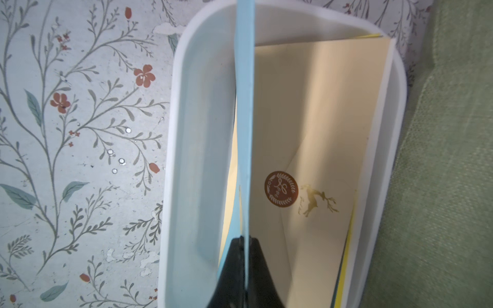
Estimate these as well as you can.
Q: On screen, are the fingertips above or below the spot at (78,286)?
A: above
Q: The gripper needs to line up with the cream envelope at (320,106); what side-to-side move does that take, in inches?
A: 2.2 right
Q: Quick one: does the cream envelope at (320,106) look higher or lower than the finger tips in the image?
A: higher
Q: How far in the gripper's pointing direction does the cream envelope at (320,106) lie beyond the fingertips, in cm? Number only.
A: 6.6
